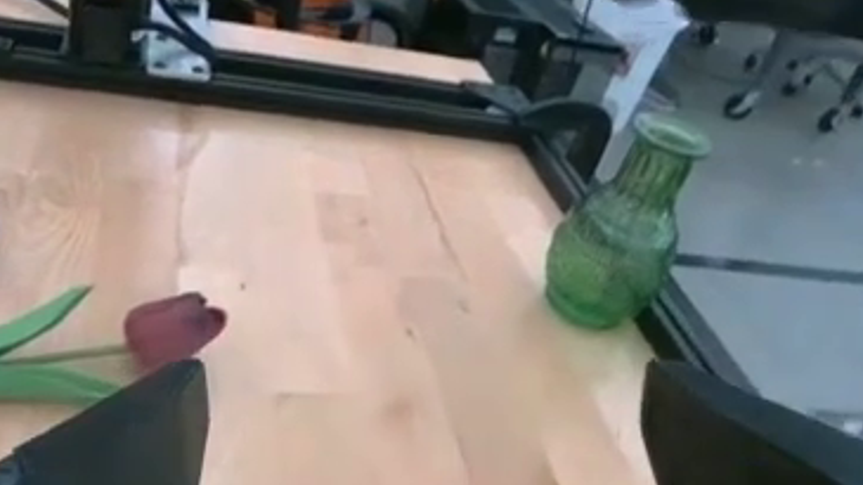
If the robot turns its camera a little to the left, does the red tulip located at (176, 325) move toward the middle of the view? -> yes
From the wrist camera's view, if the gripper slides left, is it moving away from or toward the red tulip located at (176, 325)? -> toward
